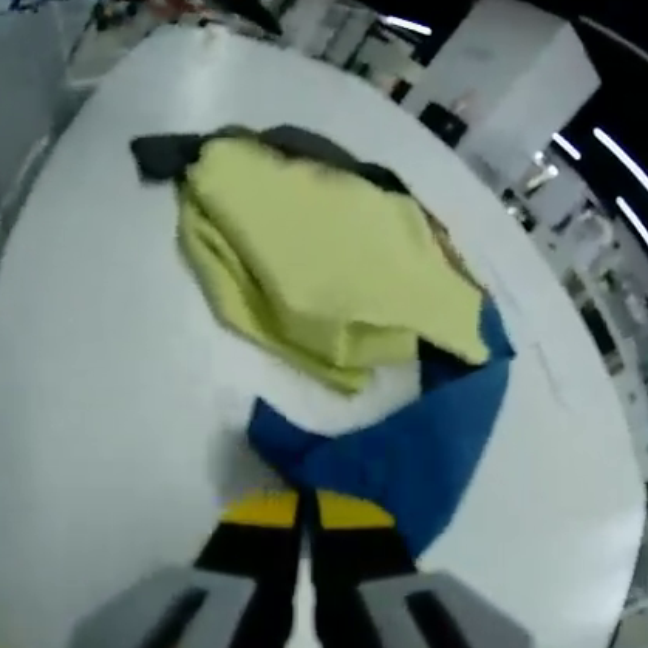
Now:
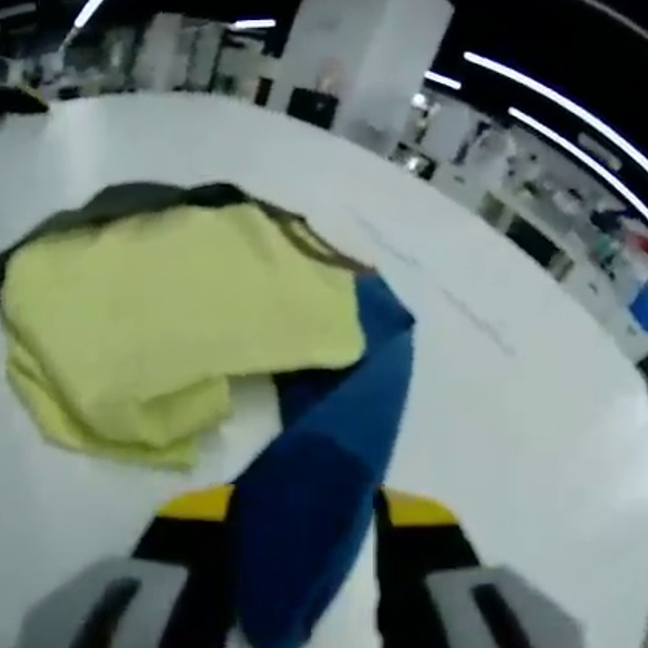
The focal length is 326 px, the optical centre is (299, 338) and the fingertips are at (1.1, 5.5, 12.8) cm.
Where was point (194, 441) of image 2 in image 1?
[365, 372]
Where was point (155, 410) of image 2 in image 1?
[351, 334]
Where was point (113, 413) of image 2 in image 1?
[321, 321]
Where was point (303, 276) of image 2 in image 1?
[447, 278]
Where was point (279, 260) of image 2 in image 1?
[430, 257]
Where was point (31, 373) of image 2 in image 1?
[219, 251]
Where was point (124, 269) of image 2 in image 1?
[311, 204]
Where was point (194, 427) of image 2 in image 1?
[376, 359]
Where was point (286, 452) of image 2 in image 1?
[422, 412]
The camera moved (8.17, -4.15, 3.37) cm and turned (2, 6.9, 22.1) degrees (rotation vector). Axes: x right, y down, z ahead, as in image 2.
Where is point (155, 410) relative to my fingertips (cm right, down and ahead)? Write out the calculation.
Same point in image 1: (351, 334)
Lens distortion: too large to triangulate
Depth by eye ≈ 15.3 cm
Right of the camera ≈ -7.4 cm
Down from the camera ≈ 3.7 cm
From the fingertips = (right, down, depth) - fingertips = (-7.4, 3.7, 15.3) - (1.1, 5.5, 12.8) = (-8.5, -1.8, 2.5) cm
Between the fingers? no
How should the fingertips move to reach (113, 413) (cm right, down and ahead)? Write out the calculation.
Same point in image 1: (321, 321)
Lens distortion: too large to triangulate
Depth by eye ≈ 14.3 cm
Right of the camera ≈ -9.5 cm
Down from the camera ≈ 3.8 cm
From the fingertips = (right, down, depth) - fingertips = (-9.5, 3.8, 14.3) - (1.1, 5.5, 12.8) = (-10.6, -1.7, 1.5) cm
Between the fingers? no
